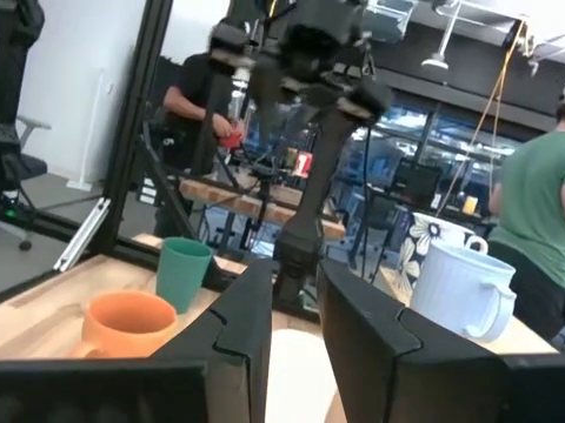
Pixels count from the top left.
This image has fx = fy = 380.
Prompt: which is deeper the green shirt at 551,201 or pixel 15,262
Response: pixel 15,262

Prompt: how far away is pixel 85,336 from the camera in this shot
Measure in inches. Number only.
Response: 13.3

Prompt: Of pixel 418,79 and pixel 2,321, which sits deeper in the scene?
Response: pixel 418,79

